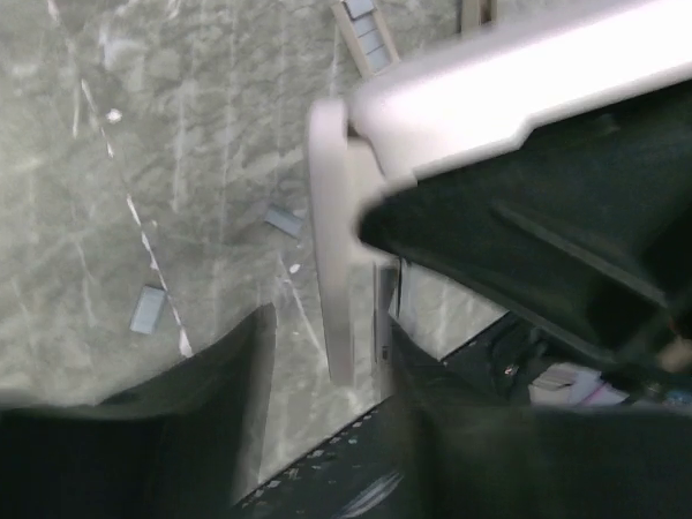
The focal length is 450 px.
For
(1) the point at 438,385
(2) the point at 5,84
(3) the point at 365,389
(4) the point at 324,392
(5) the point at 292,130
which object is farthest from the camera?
(3) the point at 365,389

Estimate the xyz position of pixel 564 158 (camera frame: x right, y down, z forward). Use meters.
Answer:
(0.052, -0.024, 0.108)

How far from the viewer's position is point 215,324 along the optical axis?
286mm

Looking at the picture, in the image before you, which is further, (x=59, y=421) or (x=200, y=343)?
(x=200, y=343)

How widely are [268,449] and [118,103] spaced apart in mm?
240

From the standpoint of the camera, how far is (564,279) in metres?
0.126

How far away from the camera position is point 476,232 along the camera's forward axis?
0.122 meters

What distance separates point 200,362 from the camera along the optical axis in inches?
3.75

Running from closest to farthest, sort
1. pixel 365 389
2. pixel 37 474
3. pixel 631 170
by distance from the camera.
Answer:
1. pixel 37 474
2. pixel 631 170
3. pixel 365 389

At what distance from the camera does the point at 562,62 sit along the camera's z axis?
0.097m

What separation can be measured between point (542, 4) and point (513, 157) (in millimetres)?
439

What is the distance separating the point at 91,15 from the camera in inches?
9.23

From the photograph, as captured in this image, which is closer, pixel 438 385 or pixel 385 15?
pixel 438 385

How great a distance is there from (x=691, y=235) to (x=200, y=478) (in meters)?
0.121

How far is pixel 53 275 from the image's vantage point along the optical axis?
0.767 feet

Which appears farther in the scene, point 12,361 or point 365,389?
point 365,389

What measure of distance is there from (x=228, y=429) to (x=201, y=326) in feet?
0.670

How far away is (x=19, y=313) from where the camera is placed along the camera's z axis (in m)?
0.226

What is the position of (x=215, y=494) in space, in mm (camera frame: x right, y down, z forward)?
(-23, 41, 78)

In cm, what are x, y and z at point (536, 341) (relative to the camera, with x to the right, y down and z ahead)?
(20.0, 8.7, 47.3)

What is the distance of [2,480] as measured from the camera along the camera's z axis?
3.4 centimetres

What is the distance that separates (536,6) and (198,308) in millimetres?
430

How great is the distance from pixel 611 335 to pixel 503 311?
342 mm
